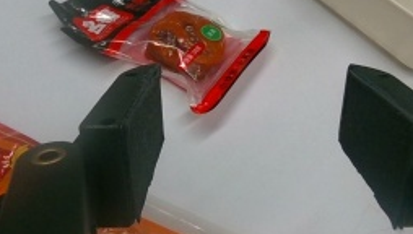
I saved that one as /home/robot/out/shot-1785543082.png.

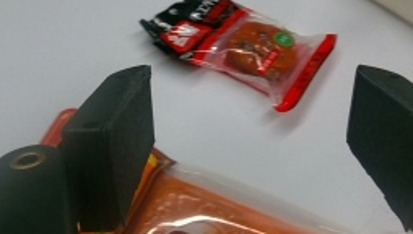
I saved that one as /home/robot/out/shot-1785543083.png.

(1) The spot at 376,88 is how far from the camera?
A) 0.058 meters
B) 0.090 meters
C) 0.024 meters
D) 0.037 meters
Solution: B) 0.090 meters
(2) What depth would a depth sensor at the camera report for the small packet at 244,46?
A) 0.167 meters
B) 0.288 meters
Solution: B) 0.288 meters
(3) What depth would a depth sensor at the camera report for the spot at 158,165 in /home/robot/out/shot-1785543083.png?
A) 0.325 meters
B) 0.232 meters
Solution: B) 0.232 meters
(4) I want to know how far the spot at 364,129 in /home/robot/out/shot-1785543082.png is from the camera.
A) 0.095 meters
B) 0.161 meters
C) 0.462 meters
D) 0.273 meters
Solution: A) 0.095 meters
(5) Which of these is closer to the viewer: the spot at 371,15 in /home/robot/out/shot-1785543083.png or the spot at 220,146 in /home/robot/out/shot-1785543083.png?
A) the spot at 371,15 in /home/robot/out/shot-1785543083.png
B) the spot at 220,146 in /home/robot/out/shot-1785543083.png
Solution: B) the spot at 220,146 in /home/robot/out/shot-1785543083.png
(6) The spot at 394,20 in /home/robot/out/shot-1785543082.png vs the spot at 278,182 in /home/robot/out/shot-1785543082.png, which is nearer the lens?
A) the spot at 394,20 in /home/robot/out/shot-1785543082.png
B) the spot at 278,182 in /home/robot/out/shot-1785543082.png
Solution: B) the spot at 278,182 in /home/robot/out/shot-1785543082.png
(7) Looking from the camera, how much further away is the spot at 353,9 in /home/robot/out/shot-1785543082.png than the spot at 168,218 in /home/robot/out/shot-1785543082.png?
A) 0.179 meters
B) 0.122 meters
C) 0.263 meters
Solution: B) 0.122 meters
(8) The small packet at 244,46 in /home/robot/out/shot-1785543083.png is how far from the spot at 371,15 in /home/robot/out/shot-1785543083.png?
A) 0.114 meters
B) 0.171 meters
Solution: B) 0.171 meters
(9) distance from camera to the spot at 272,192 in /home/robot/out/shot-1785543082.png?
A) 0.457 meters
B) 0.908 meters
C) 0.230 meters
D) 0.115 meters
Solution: C) 0.230 meters
